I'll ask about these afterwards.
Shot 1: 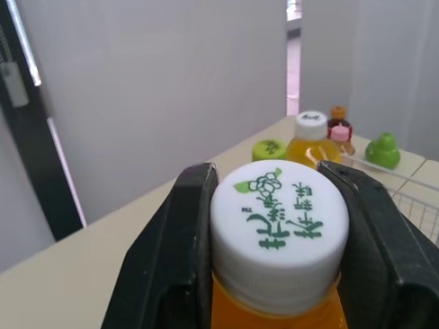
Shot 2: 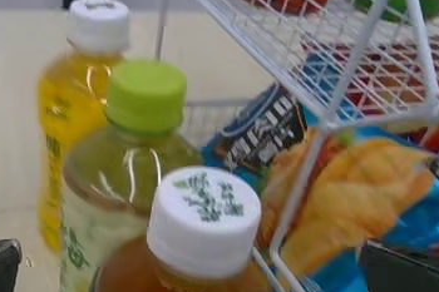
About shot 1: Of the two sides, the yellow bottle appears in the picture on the right.
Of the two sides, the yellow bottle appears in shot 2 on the left.
